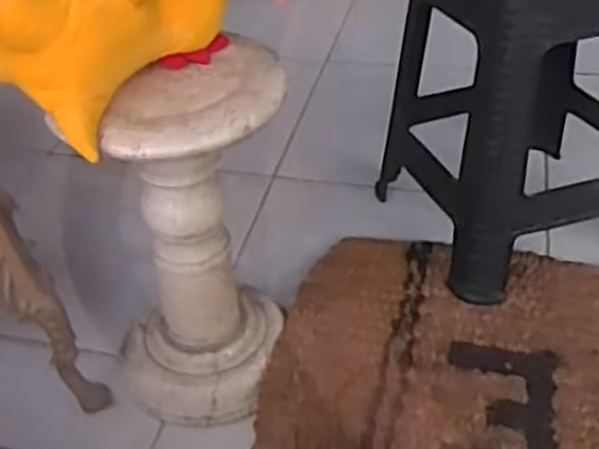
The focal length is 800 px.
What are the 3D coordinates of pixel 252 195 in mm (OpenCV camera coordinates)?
(-91, -57, 1492)

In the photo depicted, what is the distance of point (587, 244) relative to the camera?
131.7 centimetres

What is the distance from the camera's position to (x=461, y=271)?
122.1cm

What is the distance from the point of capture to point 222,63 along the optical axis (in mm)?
936

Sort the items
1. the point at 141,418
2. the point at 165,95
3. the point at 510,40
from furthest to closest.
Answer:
the point at 141,418, the point at 510,40, the point at 165,95

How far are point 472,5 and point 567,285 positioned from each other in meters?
0.455

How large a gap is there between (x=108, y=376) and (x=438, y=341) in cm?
48.3

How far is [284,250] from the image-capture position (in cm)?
134.7

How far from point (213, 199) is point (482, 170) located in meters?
0.397

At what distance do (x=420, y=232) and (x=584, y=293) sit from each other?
0.893 ft

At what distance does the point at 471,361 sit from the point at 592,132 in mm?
592

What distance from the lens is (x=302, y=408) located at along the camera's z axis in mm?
1069

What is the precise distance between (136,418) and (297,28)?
1.398m

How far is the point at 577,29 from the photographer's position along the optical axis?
3.413ft

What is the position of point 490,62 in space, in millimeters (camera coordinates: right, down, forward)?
(253, -220, 1078)

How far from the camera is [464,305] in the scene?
1.232 metres

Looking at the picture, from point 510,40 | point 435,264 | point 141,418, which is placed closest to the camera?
point 510,40

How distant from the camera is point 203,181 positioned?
97.5 cm

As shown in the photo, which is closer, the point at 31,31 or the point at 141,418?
the point at 31,31

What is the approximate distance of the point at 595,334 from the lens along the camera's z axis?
3.850ft

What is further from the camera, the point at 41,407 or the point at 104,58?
the point at 41,407

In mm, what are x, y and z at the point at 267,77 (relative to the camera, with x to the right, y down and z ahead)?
(-39, -175, 929)

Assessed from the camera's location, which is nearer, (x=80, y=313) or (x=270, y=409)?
(x=270, y=409)
